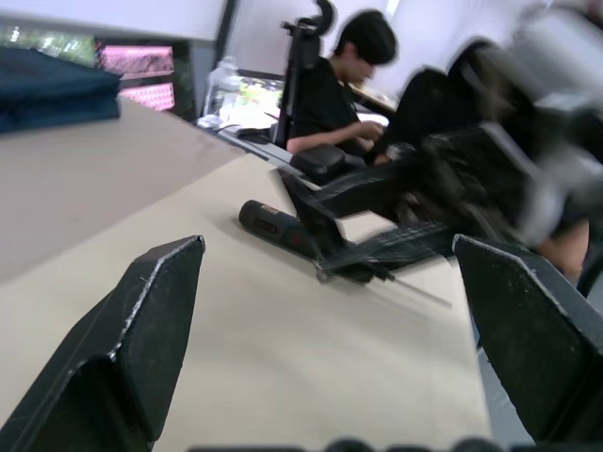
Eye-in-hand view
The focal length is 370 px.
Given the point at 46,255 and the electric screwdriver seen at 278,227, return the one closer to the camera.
the point at 46,255
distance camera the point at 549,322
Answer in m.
about 0.065 m
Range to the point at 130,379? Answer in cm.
about 6.1 cm
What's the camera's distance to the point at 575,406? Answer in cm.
about 6.1 cm
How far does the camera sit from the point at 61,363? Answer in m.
about 0.057 m
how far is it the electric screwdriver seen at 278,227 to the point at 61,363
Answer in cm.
about 35.8 cm
